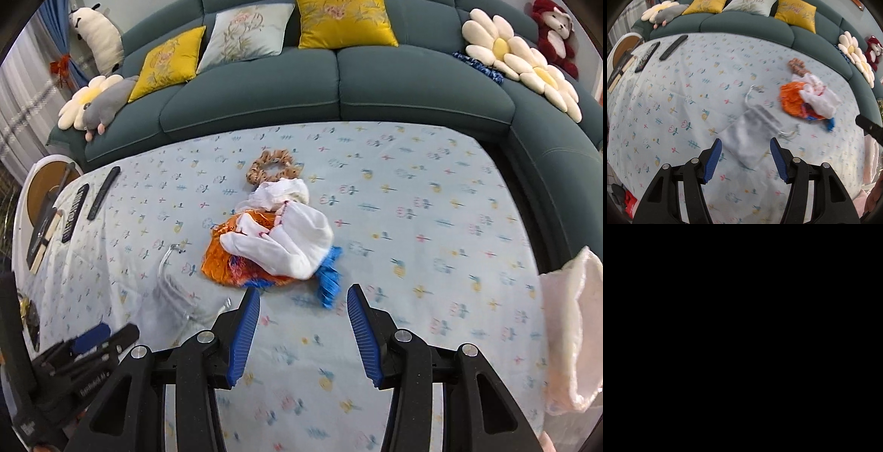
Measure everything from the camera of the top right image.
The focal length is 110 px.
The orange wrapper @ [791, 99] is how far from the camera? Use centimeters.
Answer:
20.6 cm
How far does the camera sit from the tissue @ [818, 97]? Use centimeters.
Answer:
17.9 cm
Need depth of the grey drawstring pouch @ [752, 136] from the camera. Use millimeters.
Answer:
176 mm
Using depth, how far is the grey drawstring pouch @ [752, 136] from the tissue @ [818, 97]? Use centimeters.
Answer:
15.5 cm
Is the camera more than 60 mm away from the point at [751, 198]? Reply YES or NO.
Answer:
YES
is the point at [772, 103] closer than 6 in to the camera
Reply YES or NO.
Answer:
NO
